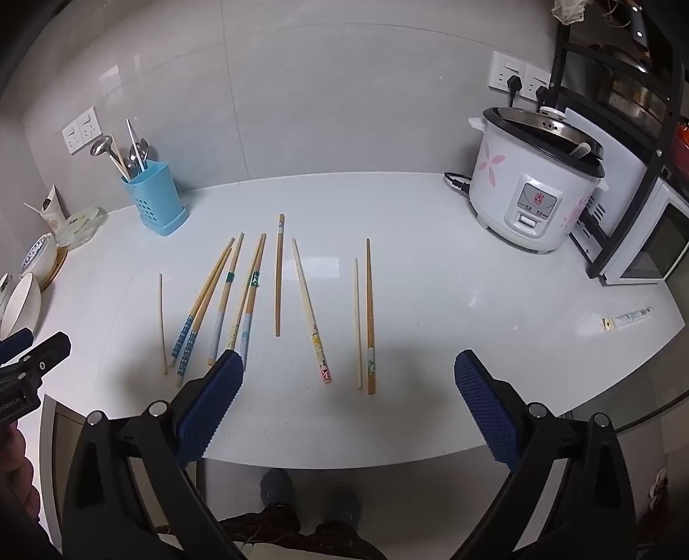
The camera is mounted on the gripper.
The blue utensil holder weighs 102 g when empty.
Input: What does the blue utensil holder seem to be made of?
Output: Plastic
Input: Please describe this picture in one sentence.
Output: Several chopsticks are laid out on a white kitchen counter, with a rice cooker on the right, a blue holder of utensils on the left, and black gripper jaws with blue pads in the foreground.
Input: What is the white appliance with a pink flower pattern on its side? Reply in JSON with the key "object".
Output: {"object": "rice cooker"}
Input: How far from the rice cooker near 534,190 is the surface at 377,65? A rough figure will do.
Output: The vector from the surface at 377,65 to the rice cooker near 534,190 has a length of 14 in.
Input: What depth would a depth sensor at the camera report for the surface at 343,224? A rough figure will do.
Output: Looking through the camera, the surface at 343,224 is about 18 in away.
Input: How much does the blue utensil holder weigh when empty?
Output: 102 g
